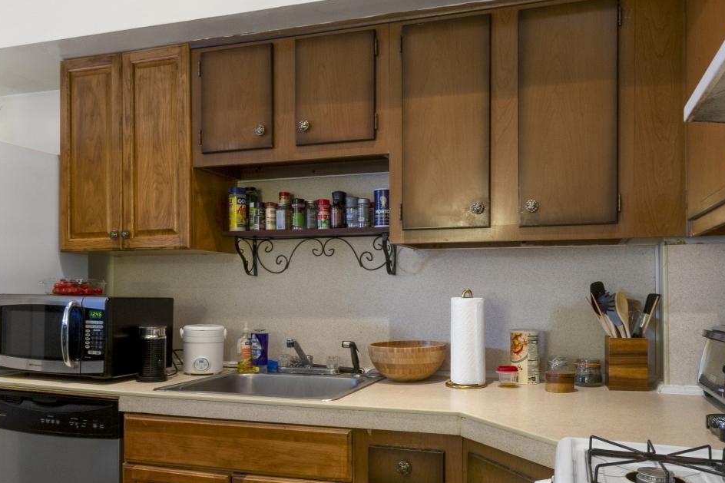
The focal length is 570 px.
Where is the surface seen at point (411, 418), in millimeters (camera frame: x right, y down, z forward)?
(144, 518, 1604)

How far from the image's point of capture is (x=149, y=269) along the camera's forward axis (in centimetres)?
280

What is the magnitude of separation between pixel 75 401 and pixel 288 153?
1.18 meters

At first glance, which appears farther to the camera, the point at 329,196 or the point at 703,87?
the point at 329,196

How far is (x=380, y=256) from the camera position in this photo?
7.80 ft

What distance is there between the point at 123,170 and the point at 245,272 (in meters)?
0.65

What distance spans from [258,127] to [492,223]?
0.98 m

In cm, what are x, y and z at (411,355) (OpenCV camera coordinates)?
(18, 42, 203)

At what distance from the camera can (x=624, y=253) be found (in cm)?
206

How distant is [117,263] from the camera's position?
2.87 meters

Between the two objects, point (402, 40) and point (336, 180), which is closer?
point (402, 40)

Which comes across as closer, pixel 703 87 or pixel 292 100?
pixel 703 87

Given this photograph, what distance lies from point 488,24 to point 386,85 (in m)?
0.40

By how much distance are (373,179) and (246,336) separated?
87cm

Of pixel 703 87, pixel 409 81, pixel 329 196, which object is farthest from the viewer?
pixel 329 196

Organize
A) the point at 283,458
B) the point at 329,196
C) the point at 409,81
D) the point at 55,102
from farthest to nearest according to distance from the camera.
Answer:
1. the point at 55,102
2. the point at 329,196
3. the point at 409,81
4. the point at 283,458

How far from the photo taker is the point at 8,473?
2121 millimetres

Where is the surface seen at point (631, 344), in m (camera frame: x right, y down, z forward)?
(0.92, 0.35, 1.84)

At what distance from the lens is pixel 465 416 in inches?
60.8

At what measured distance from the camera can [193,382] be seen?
2150 millimetres

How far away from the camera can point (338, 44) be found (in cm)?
219

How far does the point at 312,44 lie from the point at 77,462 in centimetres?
174

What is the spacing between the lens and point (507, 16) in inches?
77.6
